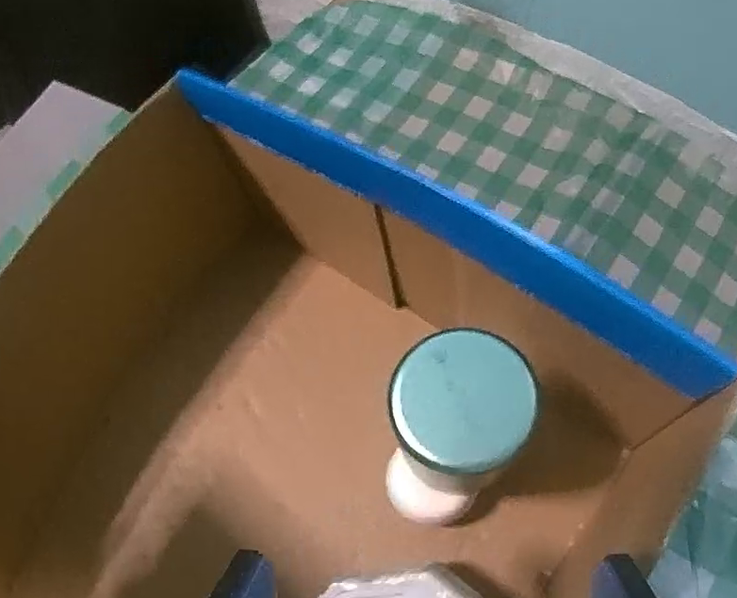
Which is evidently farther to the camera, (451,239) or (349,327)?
(349,327)

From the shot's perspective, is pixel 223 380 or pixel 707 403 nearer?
pixel 707 403

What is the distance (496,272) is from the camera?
175 mm

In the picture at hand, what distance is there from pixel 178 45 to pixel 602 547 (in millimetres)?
1121

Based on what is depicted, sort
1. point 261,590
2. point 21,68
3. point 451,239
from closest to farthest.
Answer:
point 261,590 → point 451,239 → point 21,68

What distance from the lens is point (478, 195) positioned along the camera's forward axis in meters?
0.70

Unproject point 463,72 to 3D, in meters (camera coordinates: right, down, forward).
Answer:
(0.126, -0.331, 0.787)

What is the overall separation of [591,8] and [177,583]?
73.9cm

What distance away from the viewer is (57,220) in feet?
0.65

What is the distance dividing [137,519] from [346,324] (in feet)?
0.45

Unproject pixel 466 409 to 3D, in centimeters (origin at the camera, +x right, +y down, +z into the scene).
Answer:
(2.7, 3.0, 15.5)

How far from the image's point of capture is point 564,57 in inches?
28.76

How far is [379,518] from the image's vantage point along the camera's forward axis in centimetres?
23.0

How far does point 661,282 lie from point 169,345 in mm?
536

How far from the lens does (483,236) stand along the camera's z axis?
0.540 feet

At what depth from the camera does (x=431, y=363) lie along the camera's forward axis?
0.16 meters

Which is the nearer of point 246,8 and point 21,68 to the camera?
point 21,68

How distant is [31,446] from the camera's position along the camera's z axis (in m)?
0.23

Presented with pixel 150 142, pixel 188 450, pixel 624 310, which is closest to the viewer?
pixel 624 310

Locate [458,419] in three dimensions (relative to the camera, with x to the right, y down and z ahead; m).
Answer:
(0.024, 0.033, 0.154)

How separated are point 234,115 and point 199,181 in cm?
5.5

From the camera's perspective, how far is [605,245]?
0.62 m

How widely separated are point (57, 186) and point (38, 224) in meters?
0.20
